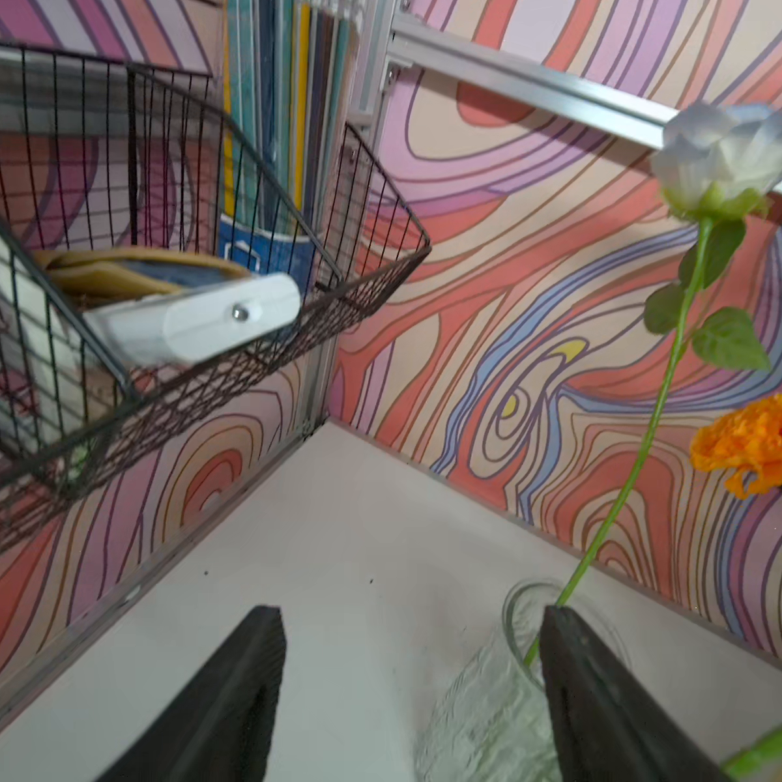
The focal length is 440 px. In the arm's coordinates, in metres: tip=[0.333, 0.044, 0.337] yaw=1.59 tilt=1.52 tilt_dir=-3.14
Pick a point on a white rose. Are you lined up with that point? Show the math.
White rose: pixel (730, 148)
Where the gripper would land if lowered vertically: below the image
Gap right in the image ≈ 0.150 m
Gap up in the image ≈ 0.213 m
Image right, in the arm's axes = (cos(yaw), sin(yaw)) = (cos(1.59), sin(1.59)) = (-0.019, 1.000)
Image up, in the arm's axes = (-sin(yaw), cos(yaw)) = (-1.000, -0.019)
Move = gap right * image right + gap up * image up = 0.150 * (-0.019, 1.000) + 0.213 * (-1.000, -0.019) = (-0.216, 0.146) m
Goal = tip + move = (0.333, 0.044) + (-0.216, 0.146) = (0.117, 0.190) m
Length of the move = sqrt((-0.216)^2 + 0.146^2) = 0.261 m
Lined up (within 0.02 m)? 0.261 >= 0.02, so no
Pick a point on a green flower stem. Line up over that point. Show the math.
Green flower stem: pixel (704, 221)
Where the gripper would land if lowered vertically: below the image
Gap right in the image ≈ 0.170 m
Gap up in the image ≈ 0.231 m
Image right, in the arm's axes = (cos(yaw), sin(yaw)) = (cos(1.59), sin(1.59)) = (-0.019, 1.000)
Image up, in the arm's axes = (-sin(yaw), cos(yaw)) = (-1.000, -0.019)
Move = gap right * image right + gap up * image up = 0.170 * (-0.019, 1.000) + 0.231 * (-1.000, -0.019) = (-0.234, 0.166) m
Goal = tip + move = (0.333, 0.044) + (-0.234, 0.166) = (0.099, 0.210) m
Length of the move = sqrt((-0.234)^2 + 0.166^2) = 0.287 m
Lined up already (within 0.02 m)? 0.287 >= 0.02, so no
